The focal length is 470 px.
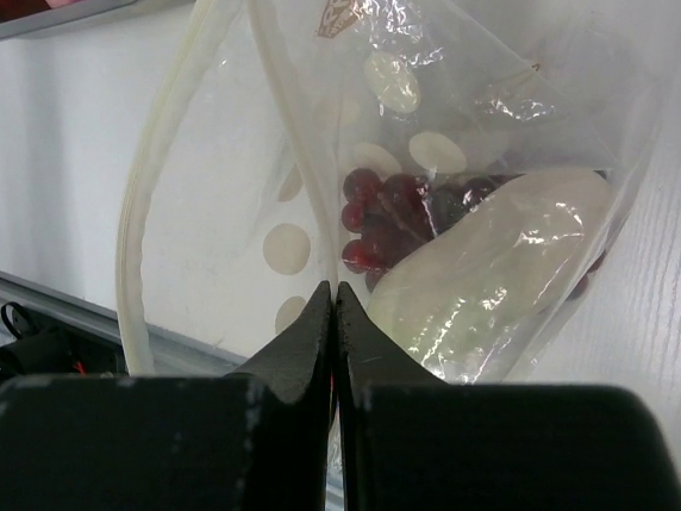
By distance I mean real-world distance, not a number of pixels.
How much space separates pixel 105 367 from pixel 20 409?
514mm

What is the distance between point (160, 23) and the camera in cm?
36.1

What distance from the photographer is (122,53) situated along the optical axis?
0.387 m

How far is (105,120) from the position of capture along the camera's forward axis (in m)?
0.412

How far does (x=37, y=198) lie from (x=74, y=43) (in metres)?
0.179

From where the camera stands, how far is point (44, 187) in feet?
1.533

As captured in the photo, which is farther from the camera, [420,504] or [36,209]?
[36,209]

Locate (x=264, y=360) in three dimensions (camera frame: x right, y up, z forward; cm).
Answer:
(-1.6, -2.1, 9.0)

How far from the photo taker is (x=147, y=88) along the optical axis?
1.256 ft

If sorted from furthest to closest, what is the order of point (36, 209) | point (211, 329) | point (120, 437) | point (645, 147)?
1. point (36, 209)
2. point (211, 329)
3. point (645, 147)
4. point (120, 437)

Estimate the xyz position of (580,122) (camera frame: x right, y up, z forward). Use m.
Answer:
(0.135, 0.075, 0.250)

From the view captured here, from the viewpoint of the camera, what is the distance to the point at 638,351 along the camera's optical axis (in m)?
0.262

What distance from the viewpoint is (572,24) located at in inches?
9.65

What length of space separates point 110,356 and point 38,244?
16.3cm

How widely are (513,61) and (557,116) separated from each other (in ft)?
0.135

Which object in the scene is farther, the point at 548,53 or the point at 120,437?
the point at 548,53

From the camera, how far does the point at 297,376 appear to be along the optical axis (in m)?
0.080

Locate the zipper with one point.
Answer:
(139, 199)
